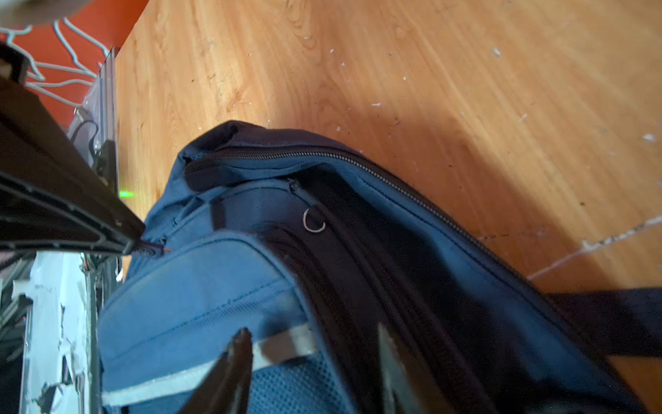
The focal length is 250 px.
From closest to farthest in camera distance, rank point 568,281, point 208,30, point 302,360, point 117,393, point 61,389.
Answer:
1. point 302,360
2. point 568,281
3. point 117,393
4. point 208,30
5. point 61,389

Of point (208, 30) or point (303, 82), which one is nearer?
point (303, 82)

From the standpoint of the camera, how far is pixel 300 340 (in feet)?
0.29

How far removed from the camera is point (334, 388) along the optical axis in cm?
8.2

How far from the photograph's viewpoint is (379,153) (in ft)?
0.57

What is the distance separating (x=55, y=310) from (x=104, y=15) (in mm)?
564

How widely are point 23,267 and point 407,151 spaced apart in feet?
3.42

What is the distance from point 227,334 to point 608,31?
0.21 metres

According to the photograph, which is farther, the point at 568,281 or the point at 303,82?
the point at 303,82

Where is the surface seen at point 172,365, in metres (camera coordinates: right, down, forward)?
(-0.081, 0.075, 0.126)

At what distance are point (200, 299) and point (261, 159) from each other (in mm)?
72

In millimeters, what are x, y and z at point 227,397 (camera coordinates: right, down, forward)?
(-25, 43, 61)

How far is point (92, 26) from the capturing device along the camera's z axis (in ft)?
1.46

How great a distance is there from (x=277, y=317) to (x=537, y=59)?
0.566 ft

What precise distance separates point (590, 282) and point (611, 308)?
10mm

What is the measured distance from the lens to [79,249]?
12.2cm

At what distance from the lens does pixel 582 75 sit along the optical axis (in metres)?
0.13

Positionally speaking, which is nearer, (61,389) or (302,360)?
(302,360)

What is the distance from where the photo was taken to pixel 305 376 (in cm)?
8.5

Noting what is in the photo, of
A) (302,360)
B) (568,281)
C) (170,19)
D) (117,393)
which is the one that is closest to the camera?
(302,360)

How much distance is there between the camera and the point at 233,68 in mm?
265

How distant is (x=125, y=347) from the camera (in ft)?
0.50

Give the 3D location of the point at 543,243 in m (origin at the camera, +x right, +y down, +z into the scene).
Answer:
(0.101, 0.016, 0.128)
